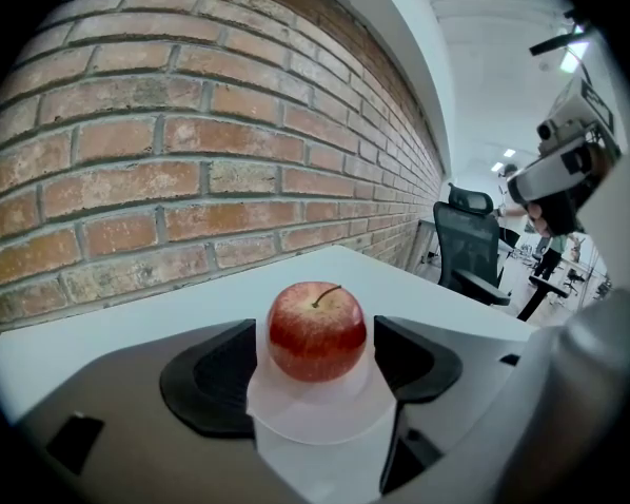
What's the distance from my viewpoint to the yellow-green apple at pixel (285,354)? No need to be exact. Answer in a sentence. This photo doesn't show any yellow-green apple.
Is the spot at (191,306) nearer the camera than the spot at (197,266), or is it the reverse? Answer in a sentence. Depth-wise, of the spot at (191,306) and the spot at (197,266), the nearer is the spot at (191,306).
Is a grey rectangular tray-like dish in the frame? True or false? false
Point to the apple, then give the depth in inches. (318,328), 3in
